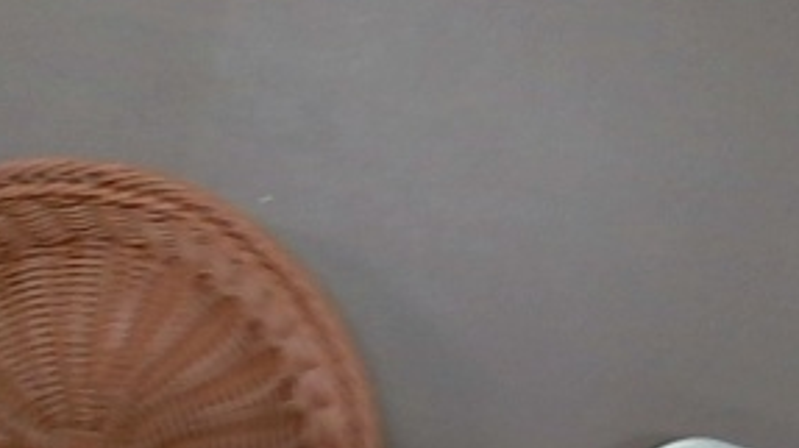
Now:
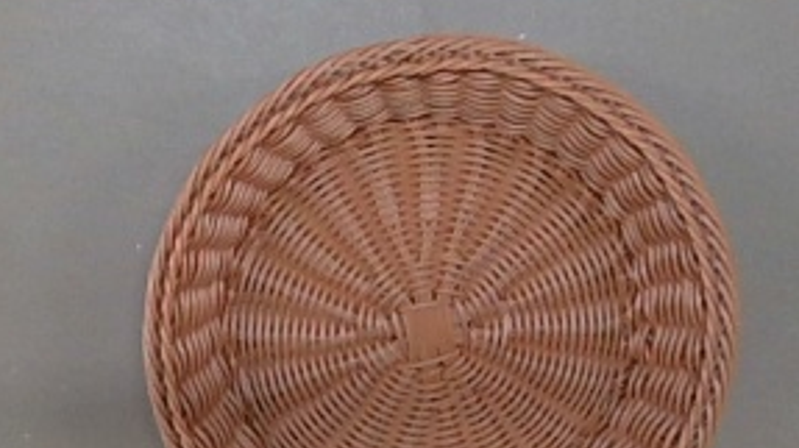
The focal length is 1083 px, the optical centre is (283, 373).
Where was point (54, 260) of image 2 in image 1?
out of view
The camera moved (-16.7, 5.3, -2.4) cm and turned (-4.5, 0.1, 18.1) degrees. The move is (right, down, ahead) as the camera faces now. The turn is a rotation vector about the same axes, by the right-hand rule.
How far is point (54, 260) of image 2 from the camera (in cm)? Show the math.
Match in image 1: out of view, so can't triangulate
Depth by eye ~ 58.9 cm
